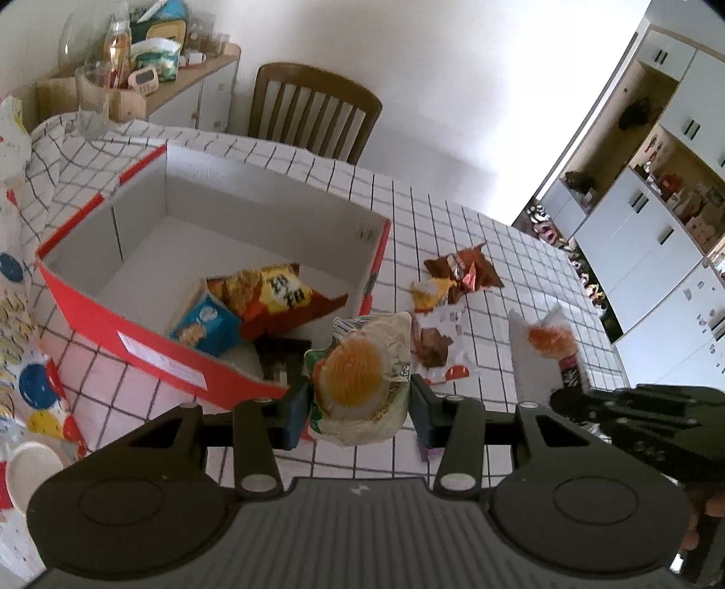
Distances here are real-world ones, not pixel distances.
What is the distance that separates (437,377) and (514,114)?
112.0cm

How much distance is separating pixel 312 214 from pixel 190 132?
368 mm

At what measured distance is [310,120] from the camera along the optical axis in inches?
40.88

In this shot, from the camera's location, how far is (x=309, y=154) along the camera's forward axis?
1.829ft

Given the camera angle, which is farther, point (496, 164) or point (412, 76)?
point (496, 164)

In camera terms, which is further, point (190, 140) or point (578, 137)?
point (578, 137)

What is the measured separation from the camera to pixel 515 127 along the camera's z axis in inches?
41.12

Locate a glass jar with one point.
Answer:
(93,100)

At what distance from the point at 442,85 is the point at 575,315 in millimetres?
872

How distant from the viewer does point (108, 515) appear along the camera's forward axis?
0.132 feet

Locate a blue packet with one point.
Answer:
(204, 326)

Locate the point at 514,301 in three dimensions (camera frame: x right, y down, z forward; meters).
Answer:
(0.248, -0.001, 0.504)

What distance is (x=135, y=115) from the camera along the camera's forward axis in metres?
0.468

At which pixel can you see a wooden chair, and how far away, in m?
(313, 113), 1.021 m

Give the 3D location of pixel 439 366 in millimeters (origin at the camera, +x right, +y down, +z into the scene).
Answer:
(84, 67, 342)

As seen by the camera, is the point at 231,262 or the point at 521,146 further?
the point at 521,146

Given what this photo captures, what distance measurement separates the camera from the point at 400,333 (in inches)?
5.44

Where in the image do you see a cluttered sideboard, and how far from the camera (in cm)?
(181, 82), 60.7 cm

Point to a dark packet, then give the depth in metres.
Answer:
(281, 358), 0.295 metres

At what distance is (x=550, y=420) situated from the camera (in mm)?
79

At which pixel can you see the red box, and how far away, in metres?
[113,326], 0.198 metres

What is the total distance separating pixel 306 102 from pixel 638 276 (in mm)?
2178

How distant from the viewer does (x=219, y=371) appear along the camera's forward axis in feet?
0.646
